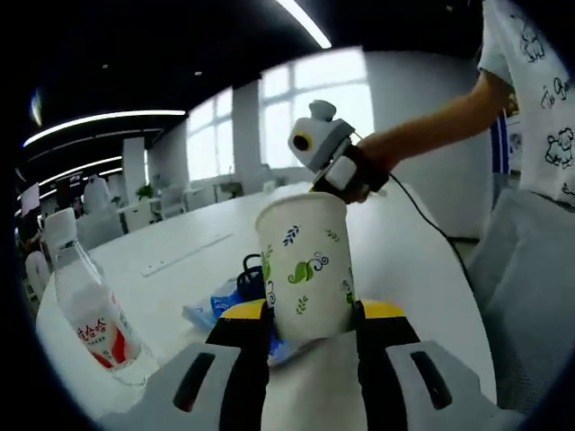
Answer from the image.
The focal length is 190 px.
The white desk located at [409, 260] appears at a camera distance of 0.31 metres.
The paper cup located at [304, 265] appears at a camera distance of 0.10 metres.
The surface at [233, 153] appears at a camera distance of 3.01 metres.
